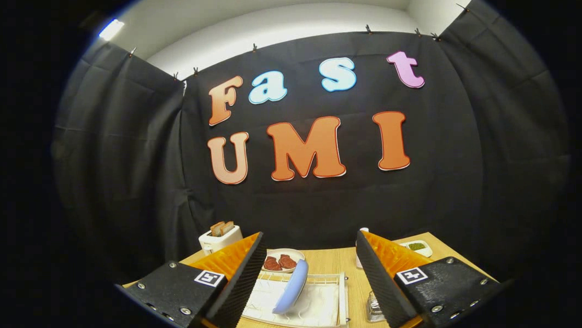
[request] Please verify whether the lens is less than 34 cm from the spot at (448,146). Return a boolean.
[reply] False
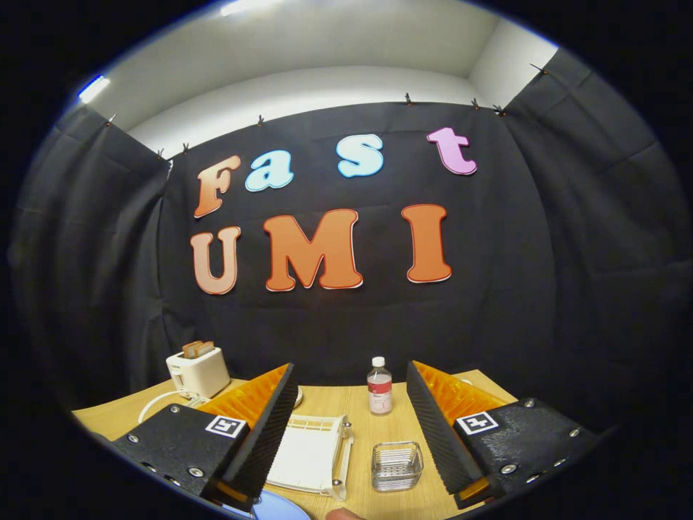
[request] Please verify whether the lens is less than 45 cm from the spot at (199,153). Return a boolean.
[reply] False
